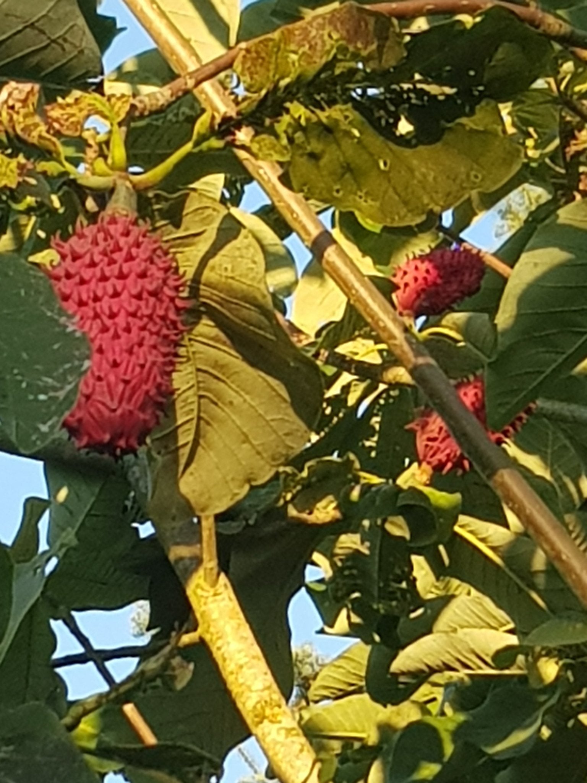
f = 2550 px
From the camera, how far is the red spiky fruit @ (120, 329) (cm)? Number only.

105.2

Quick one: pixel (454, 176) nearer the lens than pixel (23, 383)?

No

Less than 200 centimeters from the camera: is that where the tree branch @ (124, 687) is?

Yes

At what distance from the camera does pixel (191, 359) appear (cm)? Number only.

116.1

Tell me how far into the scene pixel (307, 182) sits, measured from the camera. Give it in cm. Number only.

110.6

